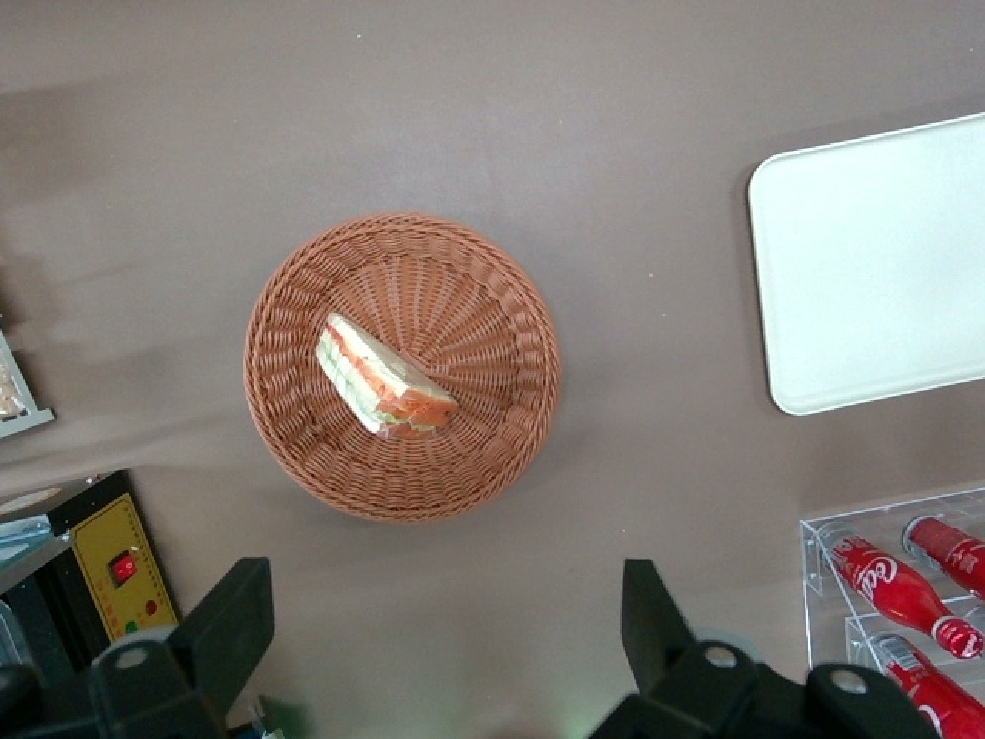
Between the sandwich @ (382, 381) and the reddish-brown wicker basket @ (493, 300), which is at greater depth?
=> I think the reddish-brown wicker basket.
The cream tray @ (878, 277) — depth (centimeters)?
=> It's roughly 60.7 centimeters from the lens.
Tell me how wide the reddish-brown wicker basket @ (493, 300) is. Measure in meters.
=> 0.293 meters wide.
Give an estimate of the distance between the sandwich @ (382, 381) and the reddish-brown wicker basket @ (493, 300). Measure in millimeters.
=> Around 149 millimeters, point to point.
